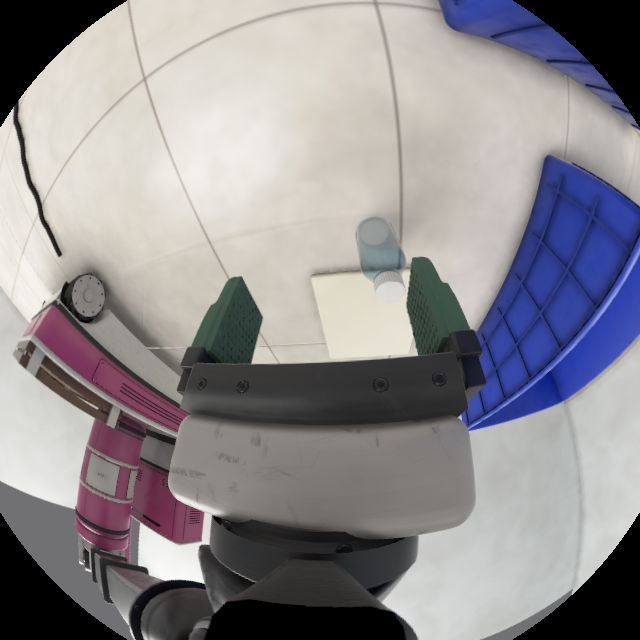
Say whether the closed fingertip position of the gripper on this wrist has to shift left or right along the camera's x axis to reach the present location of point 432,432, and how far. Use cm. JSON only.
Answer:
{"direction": "right", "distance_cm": 2.5}

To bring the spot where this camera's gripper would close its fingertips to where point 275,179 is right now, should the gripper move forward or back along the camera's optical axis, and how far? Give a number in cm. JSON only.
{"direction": "forward", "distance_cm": 11.9}

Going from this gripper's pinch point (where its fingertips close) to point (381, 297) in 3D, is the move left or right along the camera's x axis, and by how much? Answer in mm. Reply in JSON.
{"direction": "right", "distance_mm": 59}

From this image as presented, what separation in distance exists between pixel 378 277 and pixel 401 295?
3.0cm

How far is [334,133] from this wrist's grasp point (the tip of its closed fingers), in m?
0.213

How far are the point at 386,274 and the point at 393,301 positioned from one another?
31 mm

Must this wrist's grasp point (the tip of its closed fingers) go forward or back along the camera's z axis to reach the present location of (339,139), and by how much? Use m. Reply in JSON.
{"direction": "forward", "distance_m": 0.075}

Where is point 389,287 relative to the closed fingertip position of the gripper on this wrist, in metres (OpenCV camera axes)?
(0.064, -0.015, 0.084)

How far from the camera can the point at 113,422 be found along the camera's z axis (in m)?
0.369

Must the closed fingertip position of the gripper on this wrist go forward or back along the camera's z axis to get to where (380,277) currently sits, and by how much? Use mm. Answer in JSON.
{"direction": "forward", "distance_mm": 88}

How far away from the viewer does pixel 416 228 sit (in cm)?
28.9

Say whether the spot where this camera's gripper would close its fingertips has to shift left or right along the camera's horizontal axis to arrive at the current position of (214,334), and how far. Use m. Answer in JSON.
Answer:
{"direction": "left", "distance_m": 0.053}

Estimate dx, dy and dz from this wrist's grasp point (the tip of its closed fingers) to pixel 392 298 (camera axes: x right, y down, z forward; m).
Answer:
(0.071, -0.005, 0.095)

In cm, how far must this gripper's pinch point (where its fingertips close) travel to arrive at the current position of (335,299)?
26.7

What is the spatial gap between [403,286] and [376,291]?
0.028 meters

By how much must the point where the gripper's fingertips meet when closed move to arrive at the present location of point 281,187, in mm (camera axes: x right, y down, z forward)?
(-55, -157, 128)

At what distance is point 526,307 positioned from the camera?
0.270 m

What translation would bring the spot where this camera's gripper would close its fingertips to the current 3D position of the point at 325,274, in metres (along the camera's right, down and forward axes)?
(0.004, -0.056, 0.229)

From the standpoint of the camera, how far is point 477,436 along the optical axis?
1191 millimetres

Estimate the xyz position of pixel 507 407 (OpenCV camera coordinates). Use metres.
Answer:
(0.571, 0.266, 0.480)
